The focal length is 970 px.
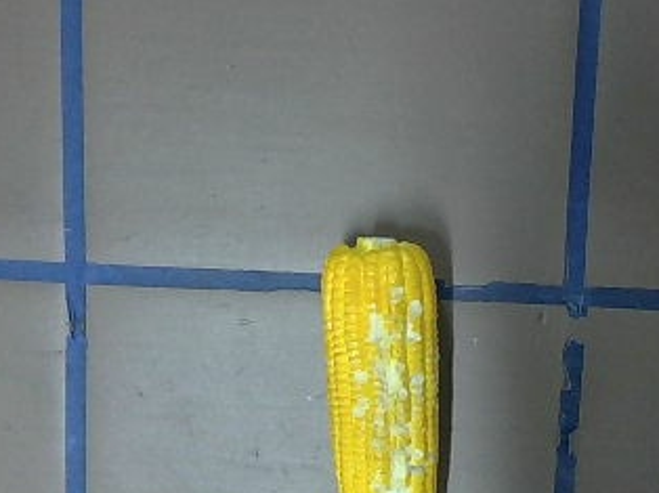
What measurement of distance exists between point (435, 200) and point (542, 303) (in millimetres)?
71

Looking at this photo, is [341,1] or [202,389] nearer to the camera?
[341,1]

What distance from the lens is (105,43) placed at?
18.26 inches

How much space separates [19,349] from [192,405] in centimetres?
8.6

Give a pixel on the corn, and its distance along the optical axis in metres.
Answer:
[380, 431], 0.425 metres

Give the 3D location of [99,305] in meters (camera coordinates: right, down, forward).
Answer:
(-0.108, 0.028, 0.481)

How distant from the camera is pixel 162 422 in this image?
48.5cm

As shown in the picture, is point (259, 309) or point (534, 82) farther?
point (259, 309)

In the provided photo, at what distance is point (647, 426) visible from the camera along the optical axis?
45.6 centimetres

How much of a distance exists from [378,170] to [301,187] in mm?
37

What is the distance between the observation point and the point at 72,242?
47.9 cm

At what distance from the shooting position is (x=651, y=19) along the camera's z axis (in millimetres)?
431

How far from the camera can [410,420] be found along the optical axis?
1.398 feet

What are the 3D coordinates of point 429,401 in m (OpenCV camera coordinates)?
(0.044, 0.069, 0.432)

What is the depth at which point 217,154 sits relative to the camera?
464 millimetres

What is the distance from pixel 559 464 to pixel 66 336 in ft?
0.806

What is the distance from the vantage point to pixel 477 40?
44.2 cm
